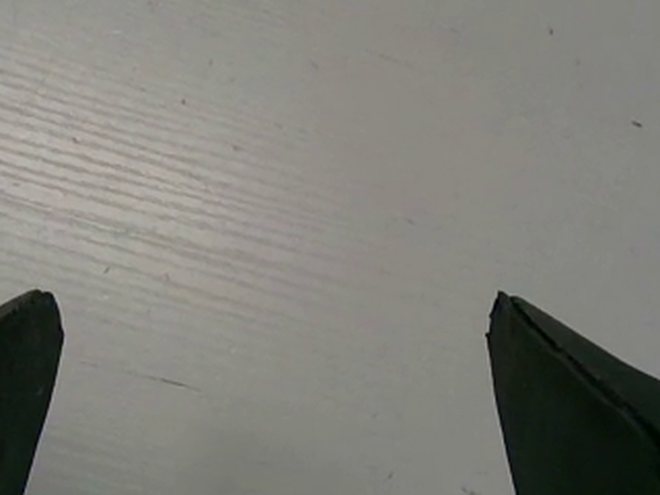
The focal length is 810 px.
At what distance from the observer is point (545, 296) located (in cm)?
30.1

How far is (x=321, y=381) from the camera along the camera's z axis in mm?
270

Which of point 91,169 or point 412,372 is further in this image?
point 412,372

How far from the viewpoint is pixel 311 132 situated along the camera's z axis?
28.2cm

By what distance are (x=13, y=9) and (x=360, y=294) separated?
0.489 ft

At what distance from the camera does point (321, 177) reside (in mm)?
281

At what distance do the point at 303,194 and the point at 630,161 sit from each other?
137 millimetres

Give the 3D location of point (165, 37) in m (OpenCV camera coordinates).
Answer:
(-0.056, -0.071, 0.271)

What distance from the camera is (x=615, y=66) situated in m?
0.33

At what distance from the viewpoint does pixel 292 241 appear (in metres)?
0.27

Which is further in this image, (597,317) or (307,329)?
(597,317)

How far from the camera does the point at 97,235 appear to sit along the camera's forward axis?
0.26 metres

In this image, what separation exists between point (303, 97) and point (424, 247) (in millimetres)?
68

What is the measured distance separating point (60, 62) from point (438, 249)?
5.68 inches

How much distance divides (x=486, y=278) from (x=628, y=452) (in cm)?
20.7

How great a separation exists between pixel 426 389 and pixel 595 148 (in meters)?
0.12

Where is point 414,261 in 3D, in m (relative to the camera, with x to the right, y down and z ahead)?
(0.030, 0.005, 0.286)

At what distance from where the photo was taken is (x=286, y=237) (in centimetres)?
27.4

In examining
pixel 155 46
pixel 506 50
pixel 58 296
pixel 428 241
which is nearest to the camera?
pixel 58 296

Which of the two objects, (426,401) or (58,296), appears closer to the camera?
(58,296)

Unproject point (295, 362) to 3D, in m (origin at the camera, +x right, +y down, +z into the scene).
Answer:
(-0.012, 0.038, 0.268)

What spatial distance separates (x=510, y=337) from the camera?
0.14 metres

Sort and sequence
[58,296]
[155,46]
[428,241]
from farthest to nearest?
[428,241] → [155,46] → [58,296]
